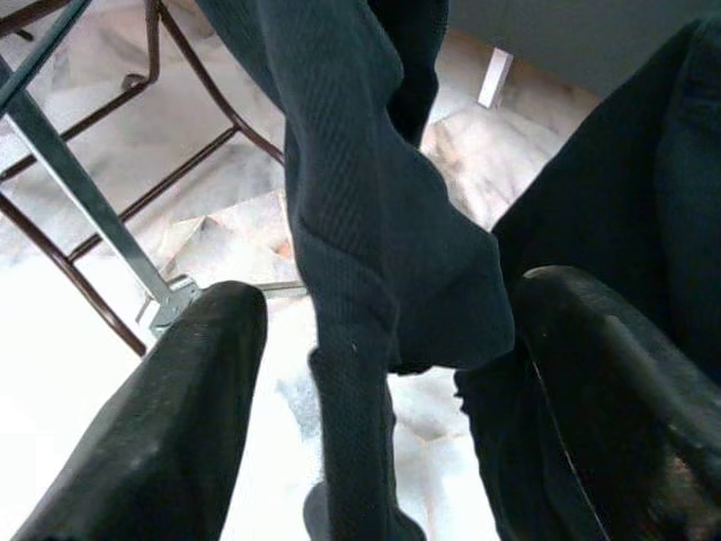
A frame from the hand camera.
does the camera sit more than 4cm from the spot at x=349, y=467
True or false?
True.

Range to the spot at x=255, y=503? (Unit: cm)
It's roughly 71.1cm from the lens.

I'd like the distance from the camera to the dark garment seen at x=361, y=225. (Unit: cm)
Roughly 7.5cm.

